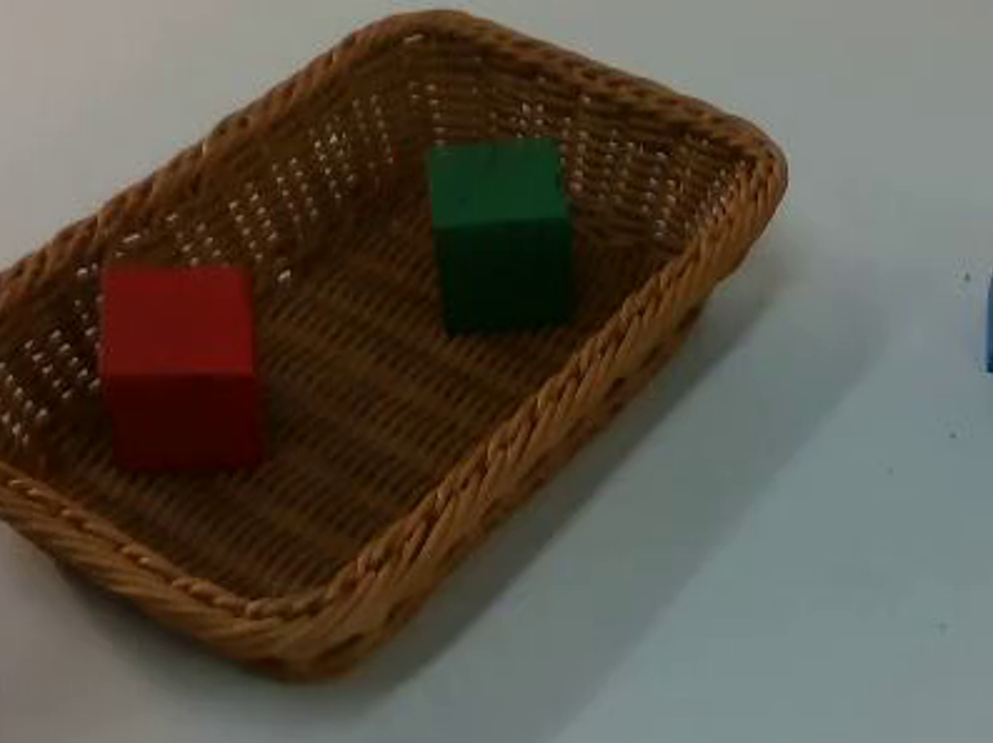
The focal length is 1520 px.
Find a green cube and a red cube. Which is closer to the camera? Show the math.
Green cube: at (501, 211), depth ≈ 54.5 cm
Red cube: at (178, 374), depth ≈ 49.2 cm
Comparison: 49.2 < 54.5
Closer: red cube
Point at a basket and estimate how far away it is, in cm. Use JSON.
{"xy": [411, 431], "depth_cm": 54.7}
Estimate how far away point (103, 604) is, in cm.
50.5
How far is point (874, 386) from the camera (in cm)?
57.6
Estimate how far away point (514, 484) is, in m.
0.484
